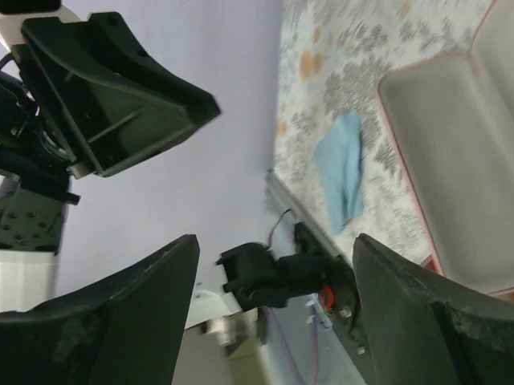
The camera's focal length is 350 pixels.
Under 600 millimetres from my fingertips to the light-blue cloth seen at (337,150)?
yes
